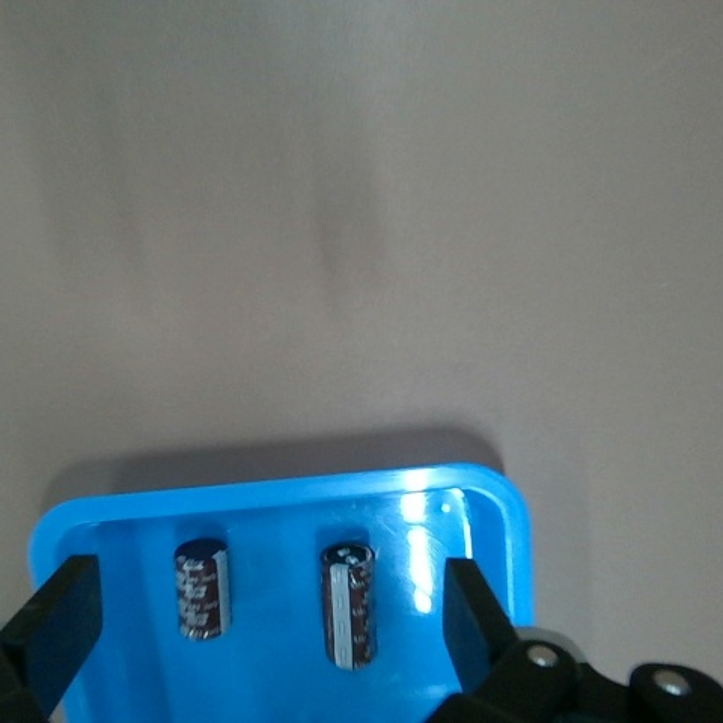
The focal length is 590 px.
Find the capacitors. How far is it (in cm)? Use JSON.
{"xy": [201, 588], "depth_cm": 30.8}
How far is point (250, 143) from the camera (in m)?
0.291
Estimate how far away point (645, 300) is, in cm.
30.3
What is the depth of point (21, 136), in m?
0.293
